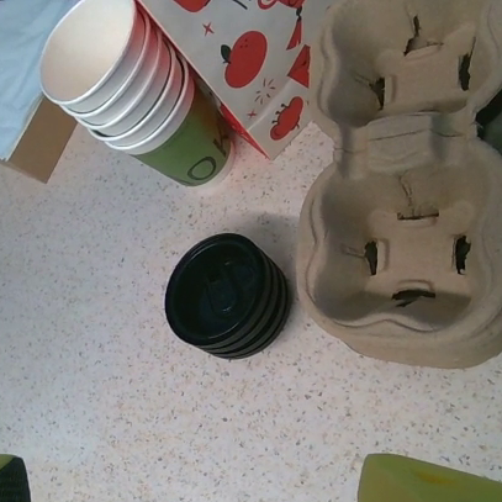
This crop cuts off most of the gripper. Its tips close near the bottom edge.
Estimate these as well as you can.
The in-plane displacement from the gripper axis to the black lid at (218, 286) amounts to 1.0 inches to the right and 3.4 inches down.
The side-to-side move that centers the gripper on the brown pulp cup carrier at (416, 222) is 5.1 inches to the right.
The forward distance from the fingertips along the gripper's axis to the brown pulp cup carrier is 7.7 inches.
